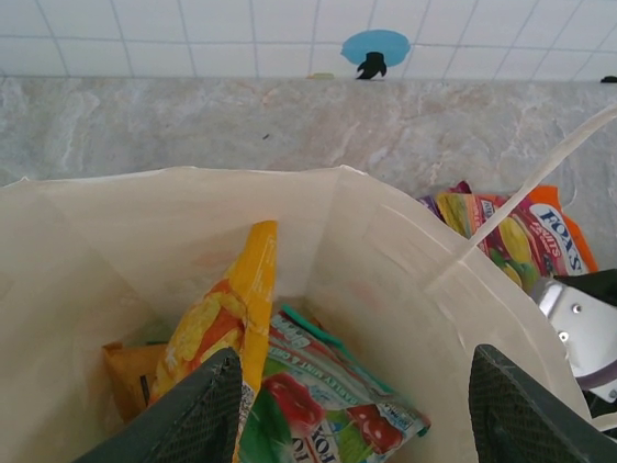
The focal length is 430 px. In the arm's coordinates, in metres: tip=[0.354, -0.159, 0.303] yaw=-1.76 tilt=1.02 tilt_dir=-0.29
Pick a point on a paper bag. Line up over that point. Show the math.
Paper bag: pixel (374, 262)
Spot straight below the gripper: (308, 429)
Offset right in the picture ≈ 0.026 m
Offset up in the picture ≈ 0.070 m
Picture right, in the arm's axes = (cos(yaw), sin(yaw)) = (cos(-1.76), sin(-1.76)) = (-0.188, -0.982)
Picture up, in the arm's axes = (-sin(yaw), cos(yaw)) = (0.982, -0.188)
Move = offset right × picture right + offset up × picture up = 0.026 × (-0.188, -0.982) + 0.070 × (0.982, -0.188) = (0.064, -0.039) m
Goal = tip + move = (0.354, -0.159) + (0.064, -0.039) = (0.418, -0.198) m
Length of the move = √(0.064² + (-0.039)²) = 0.075 m
Lined up to begin with (within 0.02 m)? 0.075 ≥ 0.02, so no
